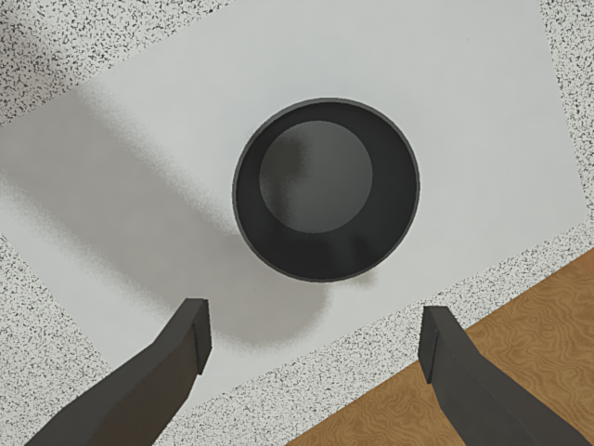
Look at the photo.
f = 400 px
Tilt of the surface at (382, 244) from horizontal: 85 deg
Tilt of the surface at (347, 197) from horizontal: 0 deg
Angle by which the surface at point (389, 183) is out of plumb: 23 deg
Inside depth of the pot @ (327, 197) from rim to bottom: 51 millimeters
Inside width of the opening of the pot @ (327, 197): 115 millimeters
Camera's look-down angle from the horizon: 71 deg
